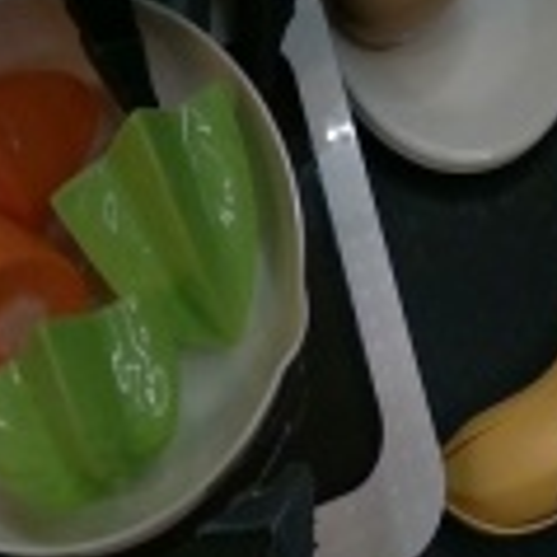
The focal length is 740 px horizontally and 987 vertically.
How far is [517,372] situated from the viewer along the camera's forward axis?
9.69 inches

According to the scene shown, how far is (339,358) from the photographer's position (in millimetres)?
222

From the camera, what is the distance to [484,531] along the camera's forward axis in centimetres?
22.8

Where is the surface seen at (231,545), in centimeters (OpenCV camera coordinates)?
(-0.7, 3.0, 10.9)

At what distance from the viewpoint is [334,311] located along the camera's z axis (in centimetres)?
22.4

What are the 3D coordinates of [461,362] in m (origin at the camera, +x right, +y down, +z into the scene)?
(0.063, 0.021, 0.248)

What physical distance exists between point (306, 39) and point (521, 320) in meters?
0.102

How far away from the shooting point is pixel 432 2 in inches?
10.19

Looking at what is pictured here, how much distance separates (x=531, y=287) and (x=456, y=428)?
4.9 cm

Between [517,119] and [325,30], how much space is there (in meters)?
0.074

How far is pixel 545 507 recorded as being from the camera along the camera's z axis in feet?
0.720

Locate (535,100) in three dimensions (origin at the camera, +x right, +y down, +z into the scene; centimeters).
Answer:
(9.4, -4.9, 26.6)

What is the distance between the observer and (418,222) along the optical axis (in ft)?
0.869

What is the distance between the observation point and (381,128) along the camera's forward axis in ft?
0.878

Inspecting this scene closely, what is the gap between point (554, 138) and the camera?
0.896ft
